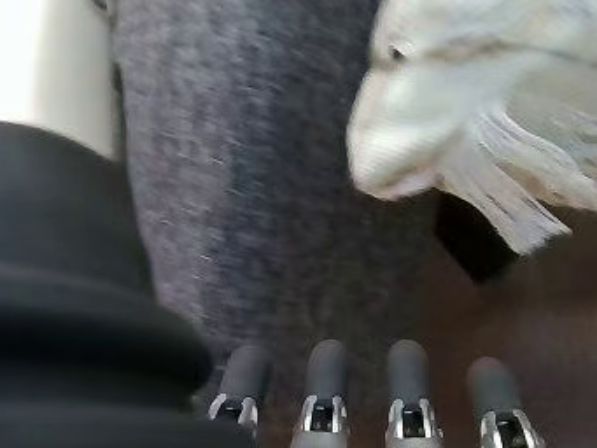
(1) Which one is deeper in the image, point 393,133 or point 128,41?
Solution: point 128,41
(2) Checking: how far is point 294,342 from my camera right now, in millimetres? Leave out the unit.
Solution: 321
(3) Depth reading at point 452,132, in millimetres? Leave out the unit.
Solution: 214
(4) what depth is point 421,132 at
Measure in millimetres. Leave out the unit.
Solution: 217
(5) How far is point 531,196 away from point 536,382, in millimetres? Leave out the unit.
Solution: 415
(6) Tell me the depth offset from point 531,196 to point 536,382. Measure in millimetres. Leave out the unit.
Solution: 329
